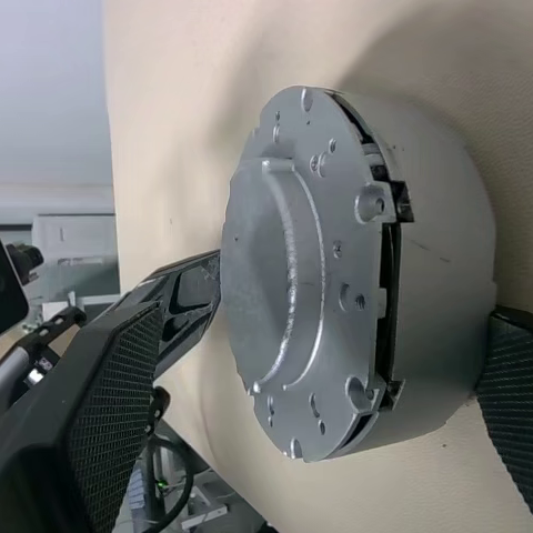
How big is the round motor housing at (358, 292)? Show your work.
Real span ≈ 6.9 cm
Opposite edges: (358, 97), (358, 450)
Span in the image = 450 − 97 = 353 px
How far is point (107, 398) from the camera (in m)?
0.068
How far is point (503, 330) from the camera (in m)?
0.077
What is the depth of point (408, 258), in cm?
7.3
